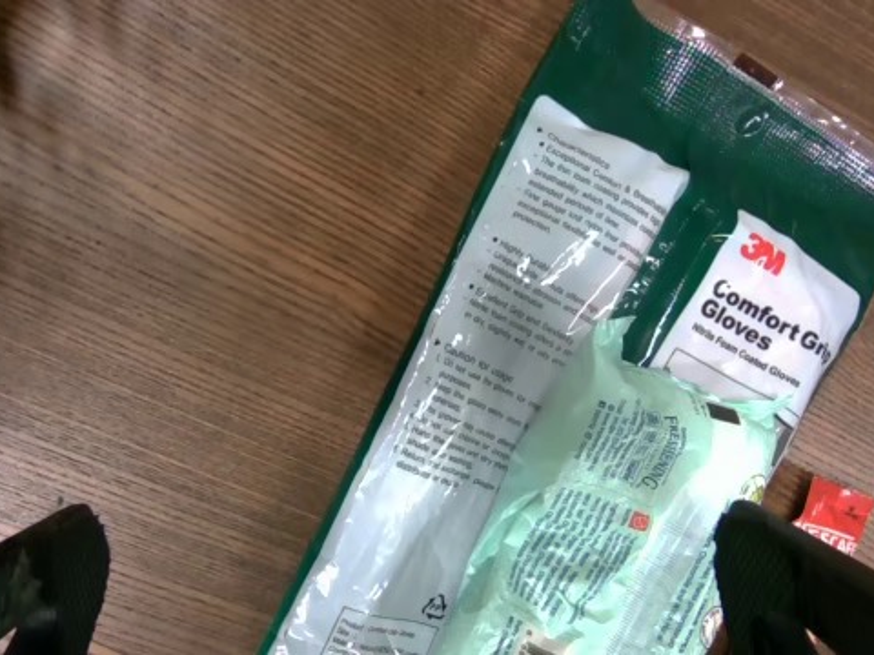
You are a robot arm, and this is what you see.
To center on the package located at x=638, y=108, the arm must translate right.
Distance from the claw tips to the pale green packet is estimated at 8.1 centimetres.
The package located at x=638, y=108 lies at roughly 18.0 centimetres from the camera.
